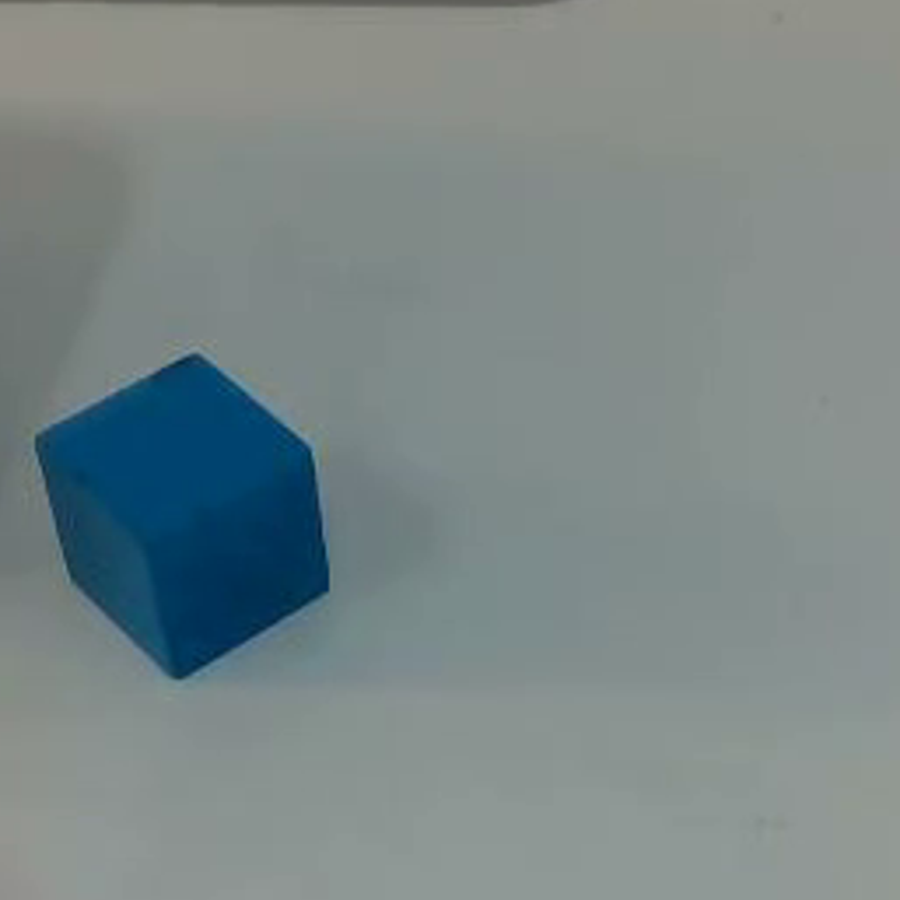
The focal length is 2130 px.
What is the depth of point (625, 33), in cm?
70.3
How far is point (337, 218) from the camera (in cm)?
64.7
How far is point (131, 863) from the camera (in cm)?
49.0
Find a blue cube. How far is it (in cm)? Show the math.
Location: (180, 492)
Edges: (119, 388), (258, 632)
Size in the image = sqrt((258 - 119)**2 + (632 - 388)**2) = 281 px
Actual size ~ 6.8 cm
Distance = focal length * actual size / size in the image = 2130 * 6.8 / 281 = 51.5 cm
